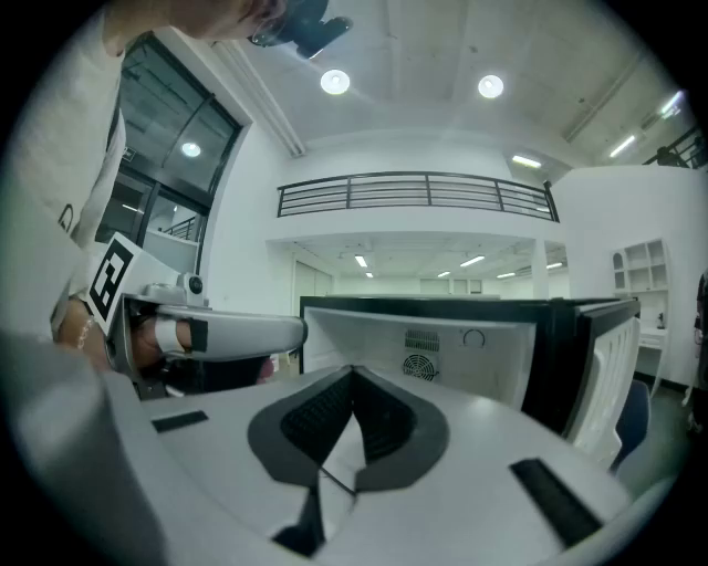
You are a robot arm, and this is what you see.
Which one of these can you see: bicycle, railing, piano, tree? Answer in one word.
Railing
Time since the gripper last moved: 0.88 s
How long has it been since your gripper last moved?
It has been 0.88 s since my gripper last moved.
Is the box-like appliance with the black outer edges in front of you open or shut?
The appliance is open, with its white interior showing.
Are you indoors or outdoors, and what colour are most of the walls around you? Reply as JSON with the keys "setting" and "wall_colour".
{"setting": "indoors", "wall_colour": "white"}
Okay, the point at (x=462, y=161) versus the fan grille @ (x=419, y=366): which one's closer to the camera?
the fan grille @ (x=419, y=366)
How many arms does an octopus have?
An octopus has eight arms.
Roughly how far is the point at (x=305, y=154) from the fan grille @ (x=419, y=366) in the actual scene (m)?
4.91 metres
